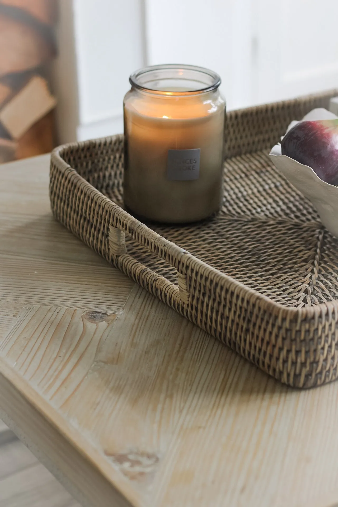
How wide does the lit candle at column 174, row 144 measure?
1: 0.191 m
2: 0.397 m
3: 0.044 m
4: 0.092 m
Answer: 4
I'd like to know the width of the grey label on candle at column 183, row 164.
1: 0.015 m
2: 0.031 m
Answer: 2
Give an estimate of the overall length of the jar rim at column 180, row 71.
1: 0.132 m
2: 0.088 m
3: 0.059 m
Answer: 2
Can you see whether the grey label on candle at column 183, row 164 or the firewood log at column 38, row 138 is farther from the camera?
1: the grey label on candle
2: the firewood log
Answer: 2
